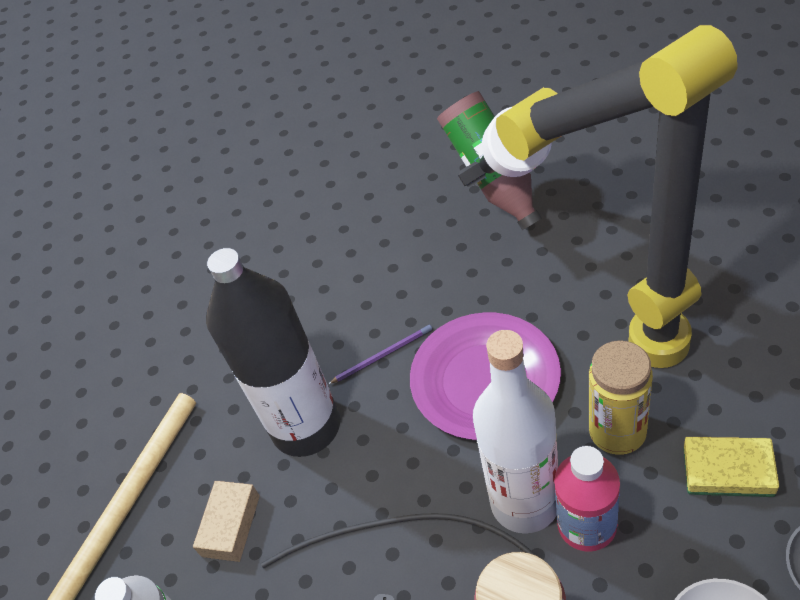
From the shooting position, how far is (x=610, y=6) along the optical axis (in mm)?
1477

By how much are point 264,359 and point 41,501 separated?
15.54 inches

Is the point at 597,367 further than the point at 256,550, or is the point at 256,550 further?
the point at 256,550

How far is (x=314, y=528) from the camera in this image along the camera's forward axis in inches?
38.87

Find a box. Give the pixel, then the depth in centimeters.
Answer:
(226,521), 97.8 centimeters

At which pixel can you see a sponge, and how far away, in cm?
(730, 466), 92.4 cm

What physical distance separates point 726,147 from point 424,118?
45.0 cm

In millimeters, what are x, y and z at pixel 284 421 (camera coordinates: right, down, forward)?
(-129, 135, 981)

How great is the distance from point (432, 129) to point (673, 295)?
54.5 cm

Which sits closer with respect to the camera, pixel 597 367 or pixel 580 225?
pixel 597 367

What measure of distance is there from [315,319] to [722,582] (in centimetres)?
58.7

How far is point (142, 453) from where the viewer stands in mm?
1058

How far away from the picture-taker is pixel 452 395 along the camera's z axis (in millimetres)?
1059

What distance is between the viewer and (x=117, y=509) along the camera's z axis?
101.7 cm

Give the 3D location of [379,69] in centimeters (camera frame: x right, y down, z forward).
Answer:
(-3.4, -38.7, 147.7)

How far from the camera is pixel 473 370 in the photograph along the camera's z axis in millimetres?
1075

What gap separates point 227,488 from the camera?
1003 mm

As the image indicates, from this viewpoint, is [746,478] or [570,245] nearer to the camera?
[746,478]

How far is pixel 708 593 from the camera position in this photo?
853 mm
